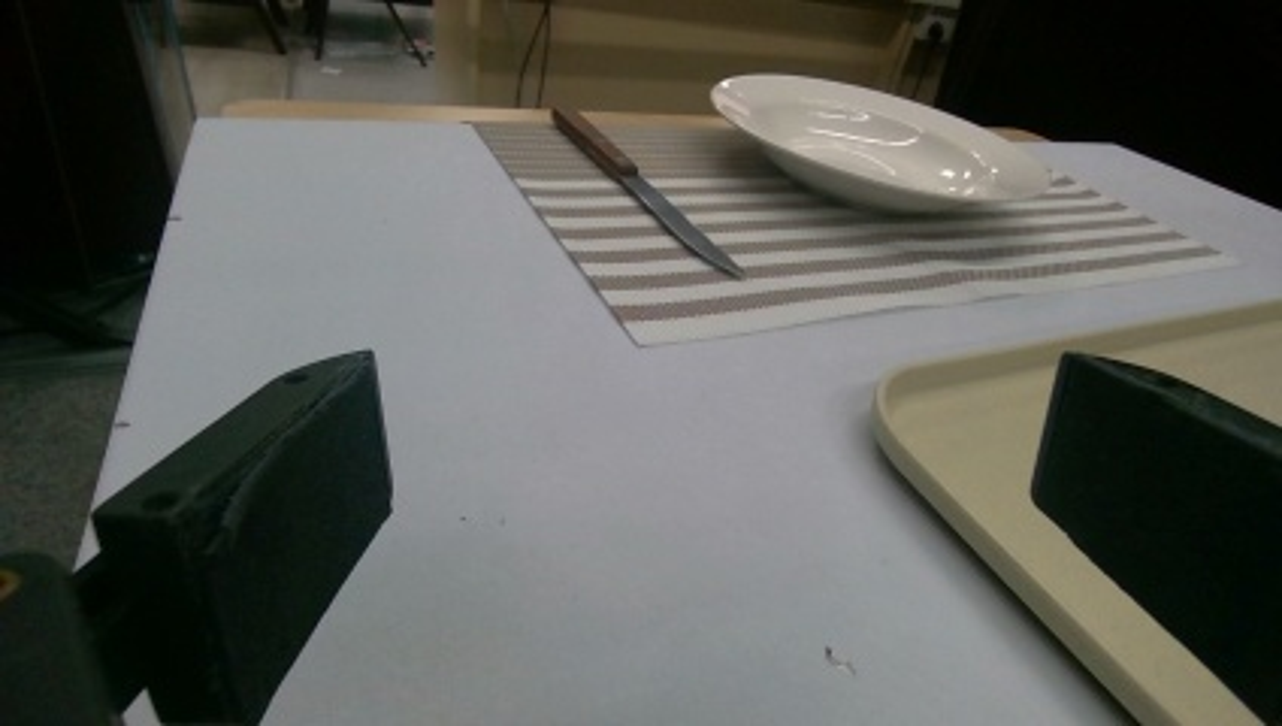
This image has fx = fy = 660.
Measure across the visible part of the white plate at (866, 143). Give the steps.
True size ≈ 19.1 cm
Edges: (716, 110), (1042, 192)
Apparent size = √((1042 - 716)² + (192 - 110)²) = 336 px
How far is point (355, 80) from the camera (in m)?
2.576
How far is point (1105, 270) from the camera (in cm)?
38.5
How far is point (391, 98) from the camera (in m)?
2.479
